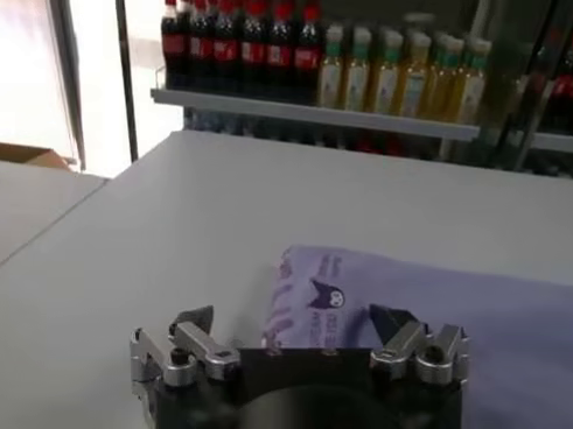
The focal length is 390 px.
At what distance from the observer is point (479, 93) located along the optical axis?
997mm

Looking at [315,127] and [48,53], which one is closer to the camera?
[315,127]

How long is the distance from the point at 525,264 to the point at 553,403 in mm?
158

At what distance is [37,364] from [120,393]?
0.055 metres

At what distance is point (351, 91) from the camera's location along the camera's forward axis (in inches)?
40.62

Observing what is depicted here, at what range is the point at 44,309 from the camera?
0.812 feet

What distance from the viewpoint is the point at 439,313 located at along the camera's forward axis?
28.0 centimetres

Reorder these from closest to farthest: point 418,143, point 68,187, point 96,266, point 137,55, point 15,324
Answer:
point 15,324, point 96,266, point 68,187, point 418,143, point 137,55

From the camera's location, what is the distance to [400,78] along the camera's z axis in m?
1.017

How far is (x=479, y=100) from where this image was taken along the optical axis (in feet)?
3.301

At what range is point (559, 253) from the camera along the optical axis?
1.222ft

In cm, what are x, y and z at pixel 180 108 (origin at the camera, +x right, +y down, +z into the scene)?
(-45.6, -45.1, 163.6)

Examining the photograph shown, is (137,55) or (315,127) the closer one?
(315,127)

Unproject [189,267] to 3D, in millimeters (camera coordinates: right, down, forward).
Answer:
(-77, 42, 301)

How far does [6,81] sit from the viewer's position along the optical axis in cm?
180.1

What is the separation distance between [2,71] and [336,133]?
1.649 meters

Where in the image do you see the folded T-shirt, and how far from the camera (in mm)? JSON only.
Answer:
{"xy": [533, 338], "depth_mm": 266}

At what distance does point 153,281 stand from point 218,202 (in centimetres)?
13.1
